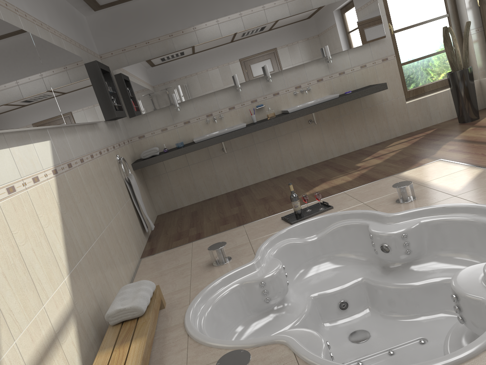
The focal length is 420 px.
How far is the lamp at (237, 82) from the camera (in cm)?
524.8
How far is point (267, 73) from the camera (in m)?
5.234
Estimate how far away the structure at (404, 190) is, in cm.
326.1
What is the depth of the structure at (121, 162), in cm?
437.9
